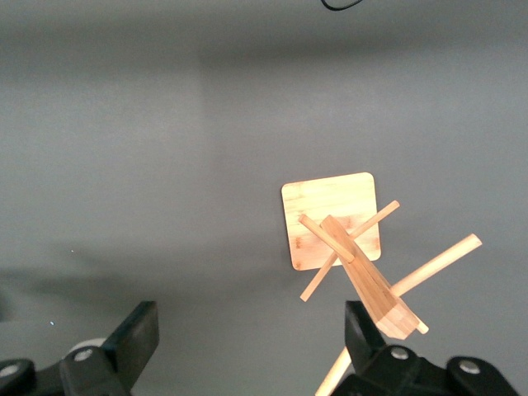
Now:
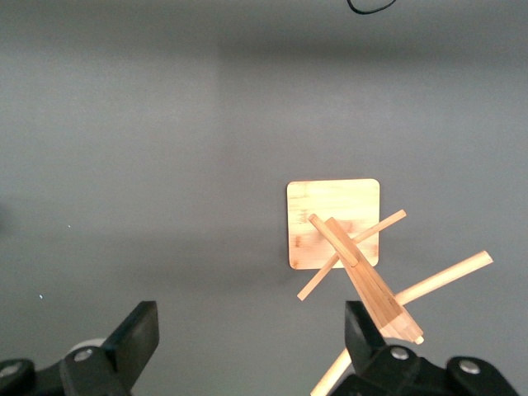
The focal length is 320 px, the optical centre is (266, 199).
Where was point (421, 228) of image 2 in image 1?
[420, 217]
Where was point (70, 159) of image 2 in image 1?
[66, 185]
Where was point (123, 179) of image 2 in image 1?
[119, 199]
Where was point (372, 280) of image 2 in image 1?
[368, 275]
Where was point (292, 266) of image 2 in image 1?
[295, 267]
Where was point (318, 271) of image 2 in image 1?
[318, 270]
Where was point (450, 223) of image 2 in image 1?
[448, 209]
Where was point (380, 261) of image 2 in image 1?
[383, 253]
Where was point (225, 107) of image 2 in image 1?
[212, 117]
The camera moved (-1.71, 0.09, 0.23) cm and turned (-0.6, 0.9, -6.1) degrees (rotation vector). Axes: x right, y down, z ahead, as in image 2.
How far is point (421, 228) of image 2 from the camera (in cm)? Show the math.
Match in image 1: (420, 217)
Lens distortion: small
Without the rotation = (420, 217) rotated by (0.6, -0.9, 6.1) degrees = (411, 229)
Shift in x = 411 − 421 = -10 px
Pixels from centre = 411 − 266 = 145 px
Depth = (focal length × move right − pixels from centre × move ahead) ÷ shift = (320 × (-1.71) − 145 × 0.23) ÷ (-10) = (-547.2 − 33.35) ÷ (-10) = -580.55 ÷ (-10) = 58.1 cm
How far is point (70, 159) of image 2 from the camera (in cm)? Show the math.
Match in image 1: (66, 185)
Lens distortion: small
Without the rotation = (66, 185) rotated by (0.6, -0.9, 6.1) degrees = (62, 160)
Shift in x = 62 − 70 = -8 px, too small to triangulate
Depth by eye ≈ 57.3 cm
